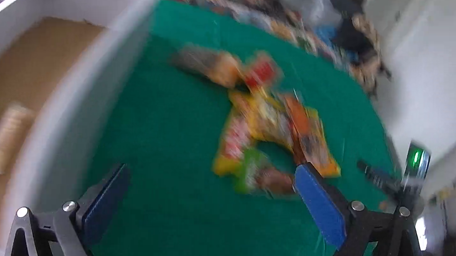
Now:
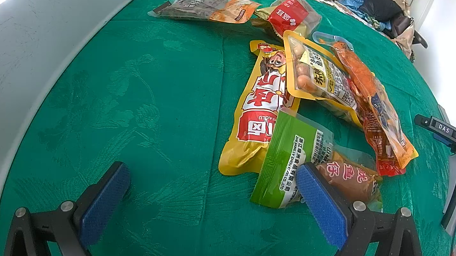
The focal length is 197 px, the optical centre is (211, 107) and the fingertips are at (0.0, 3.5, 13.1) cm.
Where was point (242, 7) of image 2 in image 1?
[227, 66]
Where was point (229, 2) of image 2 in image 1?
[218, 58]
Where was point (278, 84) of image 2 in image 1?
[245, 127]
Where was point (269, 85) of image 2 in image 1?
[239, 126]
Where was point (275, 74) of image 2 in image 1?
[244, 119]
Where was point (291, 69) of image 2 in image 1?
[253, 119]
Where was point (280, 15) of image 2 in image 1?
[252, 76]
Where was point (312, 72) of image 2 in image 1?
[266, 122]
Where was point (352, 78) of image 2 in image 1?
[294, 124]
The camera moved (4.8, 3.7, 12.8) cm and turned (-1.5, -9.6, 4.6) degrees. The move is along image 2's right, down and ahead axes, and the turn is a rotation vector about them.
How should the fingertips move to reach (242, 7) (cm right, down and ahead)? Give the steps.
In image 1: (227, 66)
Lens distortion: too large to triangulate
Estimated depth ≈ 21.9 cm
Right of the camera ≈ 3.9 cm
Down from the camera ≈ -12.3 cm
From the fingertips = (right, down, depth) − fingertips = (3.9, -12.3, 21.9) − (0.0, 3.5, 13.1) = (3.9, -15.8, 8.8) cm
Between the fingers? no
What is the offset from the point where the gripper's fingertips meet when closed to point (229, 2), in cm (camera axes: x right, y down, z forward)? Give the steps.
In image 1: (218, 58)
Lens distortion: too large to triangulate
Estimated depth ≈ 23.4 cm
Right of the camera ≈ 2.4 cm
Down from the camera ≈ -14.0 cm
From the fingertips = (right, down, depth) − fingertips = (2.4, -14.0, 23.4) − (0.0, 3.5, 13.1) = (2.4, -17.5, 10.3) cm
Between the fingers? no
